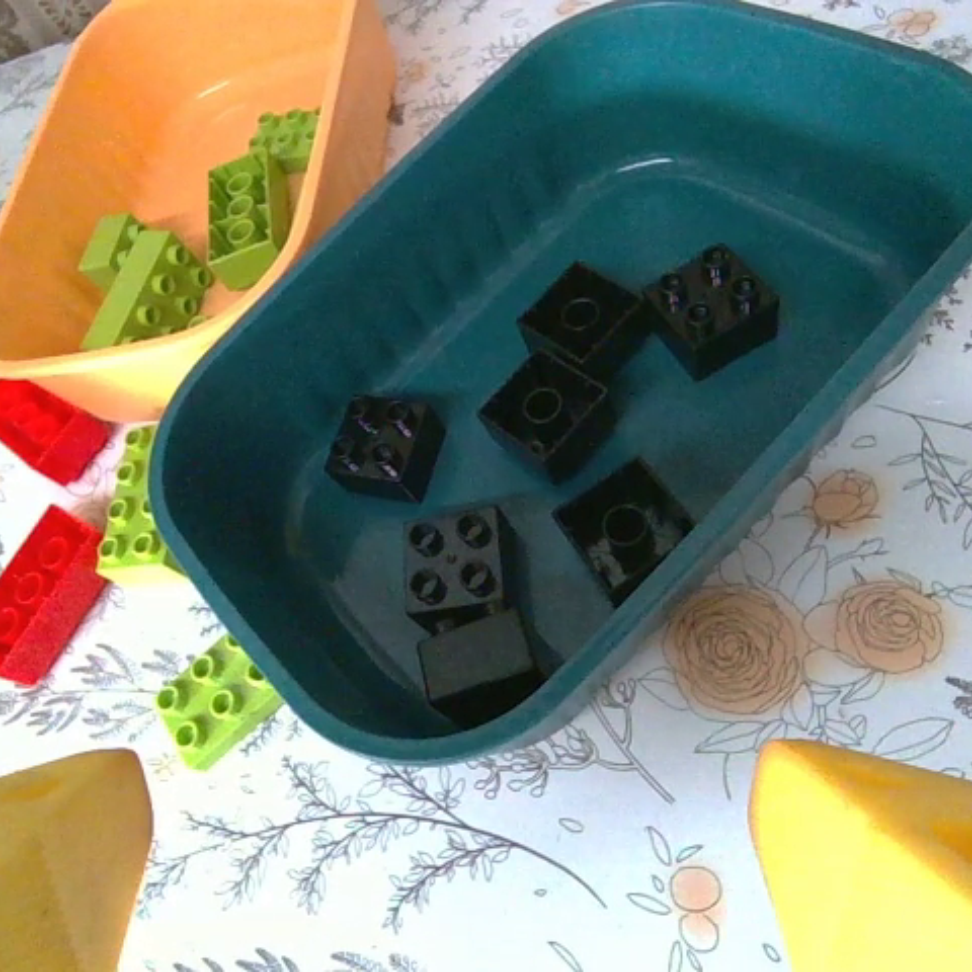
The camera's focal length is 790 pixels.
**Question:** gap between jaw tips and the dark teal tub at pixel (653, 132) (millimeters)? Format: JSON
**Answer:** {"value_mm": 277}

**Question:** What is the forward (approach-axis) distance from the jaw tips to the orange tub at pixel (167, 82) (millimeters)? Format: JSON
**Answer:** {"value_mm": 410}

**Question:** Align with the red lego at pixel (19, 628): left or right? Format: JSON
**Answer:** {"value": "left"}

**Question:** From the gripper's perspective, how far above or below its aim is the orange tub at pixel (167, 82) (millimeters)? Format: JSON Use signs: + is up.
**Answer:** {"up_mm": 90}

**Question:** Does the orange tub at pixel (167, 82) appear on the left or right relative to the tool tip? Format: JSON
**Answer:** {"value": "left"}

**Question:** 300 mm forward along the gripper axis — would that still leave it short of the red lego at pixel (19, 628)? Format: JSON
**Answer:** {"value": false}

